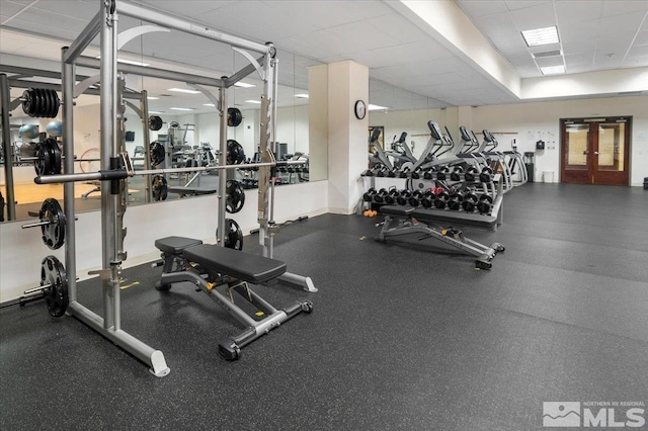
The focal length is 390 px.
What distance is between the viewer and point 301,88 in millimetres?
6203

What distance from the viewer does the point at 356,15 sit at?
3807mm

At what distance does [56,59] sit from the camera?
3.12m

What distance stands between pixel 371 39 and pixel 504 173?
3342mm

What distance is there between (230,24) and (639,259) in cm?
457

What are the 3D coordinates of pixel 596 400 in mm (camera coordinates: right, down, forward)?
(1105, 748, 1574)

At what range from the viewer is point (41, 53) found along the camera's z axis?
3.11m

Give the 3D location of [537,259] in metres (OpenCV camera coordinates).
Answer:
(1.98, 0.41, 3.61)

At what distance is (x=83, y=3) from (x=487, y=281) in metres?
4.03

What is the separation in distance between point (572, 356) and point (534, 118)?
10.8 m

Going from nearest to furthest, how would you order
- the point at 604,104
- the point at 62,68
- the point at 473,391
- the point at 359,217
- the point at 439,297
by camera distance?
the point at 473,391 → the point at 62,68 → the point at 439,297 → the point at 359,217 → the point at 604,104

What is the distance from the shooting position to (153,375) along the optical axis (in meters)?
1.79

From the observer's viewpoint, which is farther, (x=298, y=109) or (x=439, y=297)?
(x=298, y=109)

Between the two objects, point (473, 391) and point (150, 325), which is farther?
point (150, 325)

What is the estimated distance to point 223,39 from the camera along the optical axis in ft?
7.48

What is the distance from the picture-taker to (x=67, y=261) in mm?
2334

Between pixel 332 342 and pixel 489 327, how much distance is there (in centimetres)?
92

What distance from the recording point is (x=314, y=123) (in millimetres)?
6078

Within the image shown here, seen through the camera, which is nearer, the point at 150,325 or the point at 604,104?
the point at 150,325

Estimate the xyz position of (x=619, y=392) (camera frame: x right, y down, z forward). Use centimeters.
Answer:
(123, 74, 162)

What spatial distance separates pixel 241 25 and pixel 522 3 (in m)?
3.25

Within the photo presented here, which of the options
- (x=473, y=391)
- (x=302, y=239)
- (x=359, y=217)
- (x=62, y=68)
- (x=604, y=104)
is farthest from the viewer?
(x=604, y=104)

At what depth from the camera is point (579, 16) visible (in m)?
4.97
